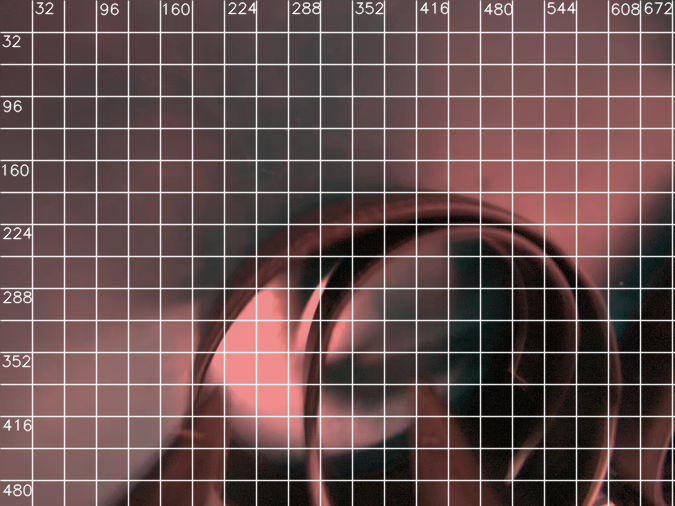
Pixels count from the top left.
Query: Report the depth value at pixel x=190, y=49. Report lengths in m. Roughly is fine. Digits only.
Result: 0.09
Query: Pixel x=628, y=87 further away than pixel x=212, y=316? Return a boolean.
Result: true
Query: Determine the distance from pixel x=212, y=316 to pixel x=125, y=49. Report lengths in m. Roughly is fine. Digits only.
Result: 0.10
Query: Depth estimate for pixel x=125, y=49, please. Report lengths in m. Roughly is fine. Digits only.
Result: 0.09
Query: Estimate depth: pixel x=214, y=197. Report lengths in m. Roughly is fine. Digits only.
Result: 0.11
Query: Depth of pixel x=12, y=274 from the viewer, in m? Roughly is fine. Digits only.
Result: 0.09
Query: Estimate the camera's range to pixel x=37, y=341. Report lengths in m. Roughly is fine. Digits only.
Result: 0.10
